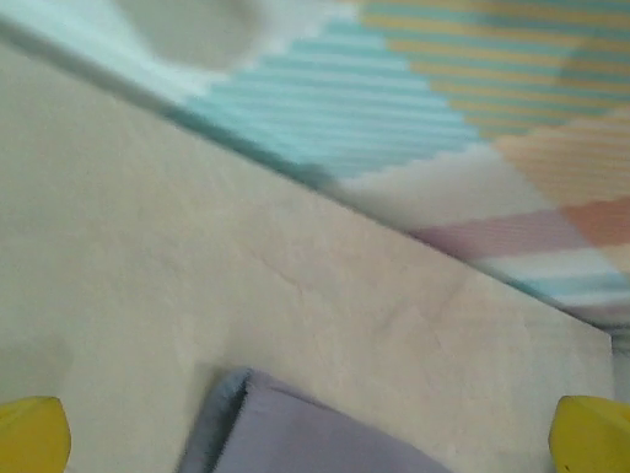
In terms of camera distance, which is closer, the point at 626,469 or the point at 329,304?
the point at 626,469

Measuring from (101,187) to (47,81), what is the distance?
0.033m

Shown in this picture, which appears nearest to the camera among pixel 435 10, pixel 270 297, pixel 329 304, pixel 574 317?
pixel 435 10

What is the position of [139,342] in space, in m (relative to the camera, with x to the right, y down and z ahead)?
(-0.055, 0.033, 0.149)

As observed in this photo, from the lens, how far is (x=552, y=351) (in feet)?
1.557

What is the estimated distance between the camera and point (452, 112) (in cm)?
16.4

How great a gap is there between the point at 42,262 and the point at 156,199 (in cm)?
4.2

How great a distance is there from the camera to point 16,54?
13.0cm

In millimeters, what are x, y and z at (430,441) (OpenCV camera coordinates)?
(67, 119, 279)

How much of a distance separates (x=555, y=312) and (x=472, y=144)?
1.256 ft

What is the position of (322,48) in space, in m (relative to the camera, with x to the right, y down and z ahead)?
(0.002, -0.053, 0.135)

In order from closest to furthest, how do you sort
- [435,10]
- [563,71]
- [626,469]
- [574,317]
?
[626,469] → [435,10] → [563,71] → [574,317]

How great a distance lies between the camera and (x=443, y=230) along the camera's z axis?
29.3cm

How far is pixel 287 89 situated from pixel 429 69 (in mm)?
45

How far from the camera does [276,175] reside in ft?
0.671

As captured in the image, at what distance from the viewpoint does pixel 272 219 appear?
0.200 m

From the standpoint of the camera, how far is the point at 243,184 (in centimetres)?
18.9

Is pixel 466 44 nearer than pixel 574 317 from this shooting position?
Yes

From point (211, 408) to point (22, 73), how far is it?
12.0 cm

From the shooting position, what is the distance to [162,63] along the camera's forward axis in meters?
0.146

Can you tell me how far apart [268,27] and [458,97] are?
0.065 m

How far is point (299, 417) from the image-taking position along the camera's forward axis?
0.199m

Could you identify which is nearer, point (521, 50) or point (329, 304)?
point (521, 50)
